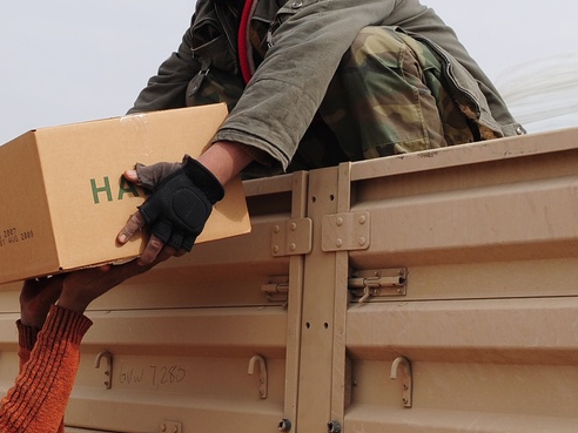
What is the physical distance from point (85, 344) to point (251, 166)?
70cm

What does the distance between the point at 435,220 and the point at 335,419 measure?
468mm

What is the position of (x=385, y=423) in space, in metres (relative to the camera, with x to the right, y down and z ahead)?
(0.19, 0.41, 2.18)

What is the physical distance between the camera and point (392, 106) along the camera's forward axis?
2540 millimetres

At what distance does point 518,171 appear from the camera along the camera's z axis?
209 cm

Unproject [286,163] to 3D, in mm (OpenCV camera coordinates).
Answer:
(-7, -113, 2311)

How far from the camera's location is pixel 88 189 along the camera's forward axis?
2161 millimetres

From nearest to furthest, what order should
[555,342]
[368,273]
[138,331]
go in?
[555,342], [368,273], [138,331]

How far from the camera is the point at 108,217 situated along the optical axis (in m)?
2.19

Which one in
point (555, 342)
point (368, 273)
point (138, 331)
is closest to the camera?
point (555, 342)

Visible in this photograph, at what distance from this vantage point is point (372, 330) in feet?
7.32

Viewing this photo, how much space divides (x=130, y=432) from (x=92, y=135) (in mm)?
925

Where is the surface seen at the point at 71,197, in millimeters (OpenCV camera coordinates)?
(-432, -37, 2134)

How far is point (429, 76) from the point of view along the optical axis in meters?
2.65

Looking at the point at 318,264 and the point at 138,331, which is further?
the point at 138,331

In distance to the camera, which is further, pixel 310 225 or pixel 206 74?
pixel 206 74

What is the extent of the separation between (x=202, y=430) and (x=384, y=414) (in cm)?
55

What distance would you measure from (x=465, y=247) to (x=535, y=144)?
0.77 ft

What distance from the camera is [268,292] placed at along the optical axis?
2479 millimetres

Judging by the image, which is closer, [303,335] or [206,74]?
[303,335]

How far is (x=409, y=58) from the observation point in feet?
8.51

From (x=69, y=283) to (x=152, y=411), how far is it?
0.58 metres

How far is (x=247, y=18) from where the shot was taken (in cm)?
279
